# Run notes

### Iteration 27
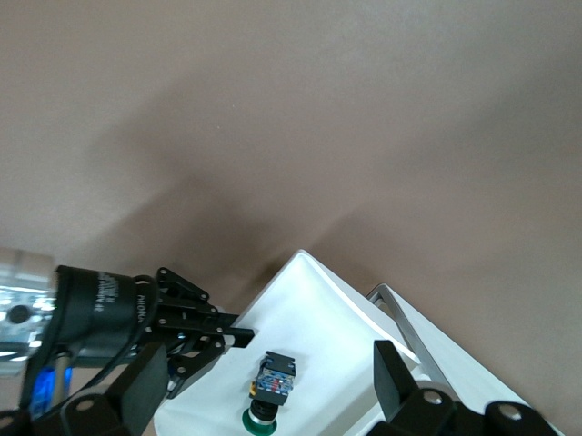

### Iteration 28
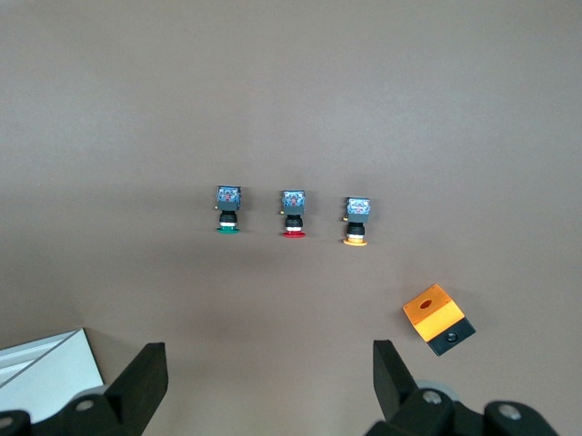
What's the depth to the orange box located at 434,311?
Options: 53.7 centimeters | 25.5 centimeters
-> 53.7 centimeters
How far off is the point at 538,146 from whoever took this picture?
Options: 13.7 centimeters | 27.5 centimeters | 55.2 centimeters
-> 55.2 centimeters
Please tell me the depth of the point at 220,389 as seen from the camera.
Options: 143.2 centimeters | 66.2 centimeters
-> 66.2 centimeters
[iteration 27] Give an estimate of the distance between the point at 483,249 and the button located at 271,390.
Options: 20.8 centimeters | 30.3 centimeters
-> 30.3 centimeters
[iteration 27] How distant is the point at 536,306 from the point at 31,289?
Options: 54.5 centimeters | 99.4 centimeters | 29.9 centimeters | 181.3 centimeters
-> 54.5 centimeters
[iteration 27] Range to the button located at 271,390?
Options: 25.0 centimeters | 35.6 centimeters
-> 35.6 centimeters
